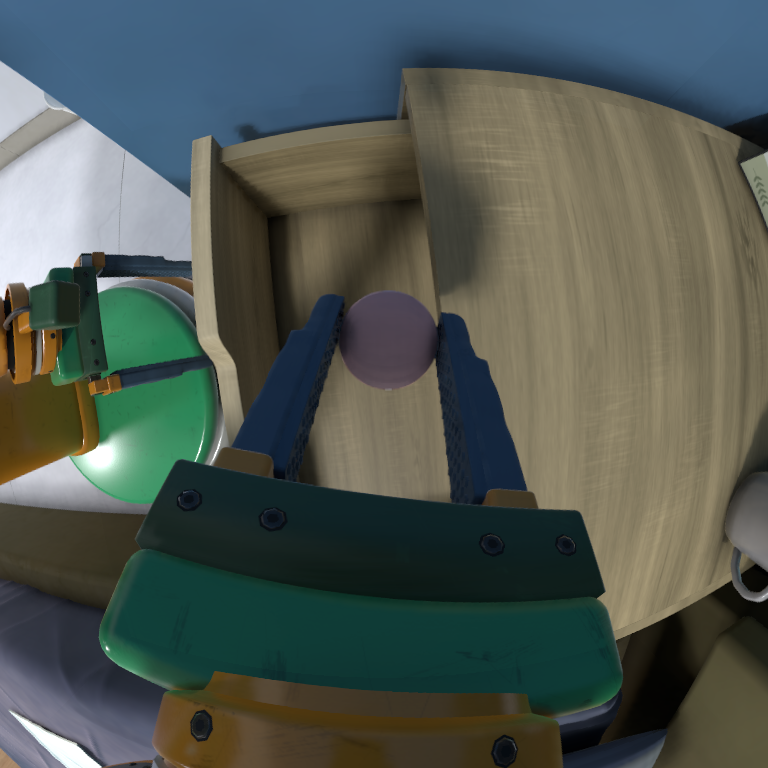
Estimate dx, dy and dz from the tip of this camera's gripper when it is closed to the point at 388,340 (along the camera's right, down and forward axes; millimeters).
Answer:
(-1, 11, -17)

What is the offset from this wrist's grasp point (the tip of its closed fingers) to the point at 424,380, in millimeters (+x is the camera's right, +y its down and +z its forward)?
(40, 25, 226)

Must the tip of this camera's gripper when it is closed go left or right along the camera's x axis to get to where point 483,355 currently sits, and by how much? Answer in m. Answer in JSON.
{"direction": "right", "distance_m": 0.055}

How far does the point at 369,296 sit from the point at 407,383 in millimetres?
39

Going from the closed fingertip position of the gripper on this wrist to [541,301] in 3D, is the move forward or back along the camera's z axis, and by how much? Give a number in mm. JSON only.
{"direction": "forward", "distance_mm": 44}

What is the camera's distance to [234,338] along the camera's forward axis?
0.840 feet

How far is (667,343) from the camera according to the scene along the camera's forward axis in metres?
0.22

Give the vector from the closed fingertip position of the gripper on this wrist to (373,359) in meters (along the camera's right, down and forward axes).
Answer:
(-0.007, 0.019, -0.016)

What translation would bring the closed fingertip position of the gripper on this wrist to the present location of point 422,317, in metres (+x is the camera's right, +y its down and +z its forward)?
(0.013, 0.002, -0.018)

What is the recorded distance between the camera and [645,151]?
19.8 centimetres

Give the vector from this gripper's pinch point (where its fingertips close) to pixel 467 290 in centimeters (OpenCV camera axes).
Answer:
(4.6, -2.6, 4.3)

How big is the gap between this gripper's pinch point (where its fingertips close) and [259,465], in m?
0.11

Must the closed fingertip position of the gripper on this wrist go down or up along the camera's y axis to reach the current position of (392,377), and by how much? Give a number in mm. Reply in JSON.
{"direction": "down", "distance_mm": 26}

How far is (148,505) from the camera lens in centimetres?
70.0

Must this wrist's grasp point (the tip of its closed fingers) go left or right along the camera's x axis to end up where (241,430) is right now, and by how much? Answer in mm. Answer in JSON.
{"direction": "left", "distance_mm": 37}

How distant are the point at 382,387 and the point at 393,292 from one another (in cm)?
3.9

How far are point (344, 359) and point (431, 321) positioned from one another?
0.04m

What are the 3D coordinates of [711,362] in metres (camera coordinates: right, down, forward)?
(0.263, -0.017, 0.219)

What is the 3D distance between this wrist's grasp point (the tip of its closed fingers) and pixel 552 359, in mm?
113

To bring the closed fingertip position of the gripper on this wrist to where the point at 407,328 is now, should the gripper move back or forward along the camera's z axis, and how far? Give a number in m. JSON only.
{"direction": "back", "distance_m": 0.018}
